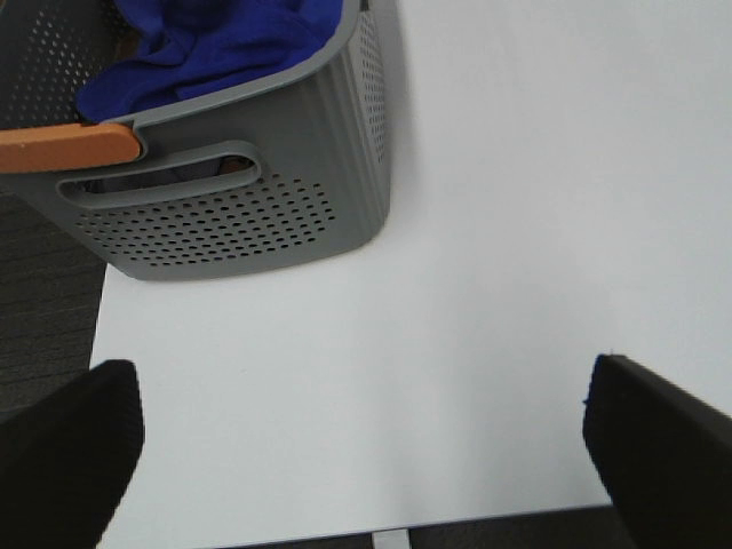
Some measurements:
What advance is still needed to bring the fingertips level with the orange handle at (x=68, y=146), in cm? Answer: Approximately 18.8 cm
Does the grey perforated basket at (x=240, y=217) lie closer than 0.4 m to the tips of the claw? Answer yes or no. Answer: Yes
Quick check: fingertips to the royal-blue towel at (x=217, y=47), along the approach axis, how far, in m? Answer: Approximately 0.407 m
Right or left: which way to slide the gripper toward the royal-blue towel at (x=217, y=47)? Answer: Left
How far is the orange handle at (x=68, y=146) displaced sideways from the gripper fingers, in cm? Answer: Left 14.7 cm
